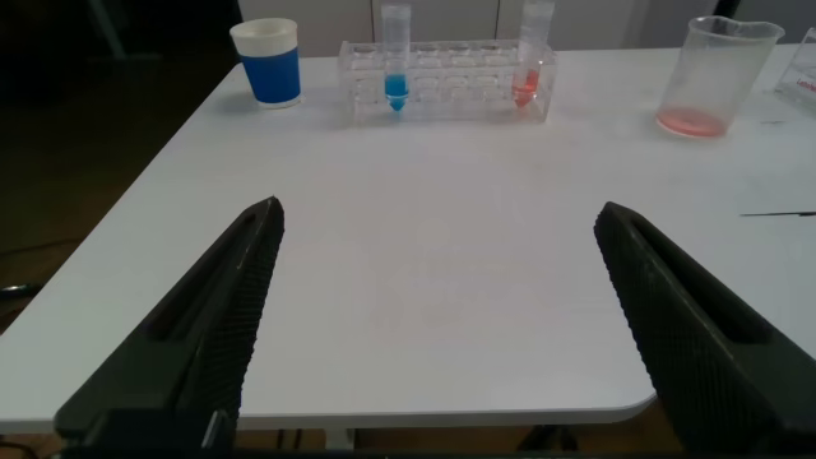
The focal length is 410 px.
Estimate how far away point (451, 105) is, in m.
0.475
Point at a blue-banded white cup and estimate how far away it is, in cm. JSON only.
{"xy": [264, 37], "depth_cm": 45.9}
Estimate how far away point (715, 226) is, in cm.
33.7
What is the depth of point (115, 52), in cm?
310.3
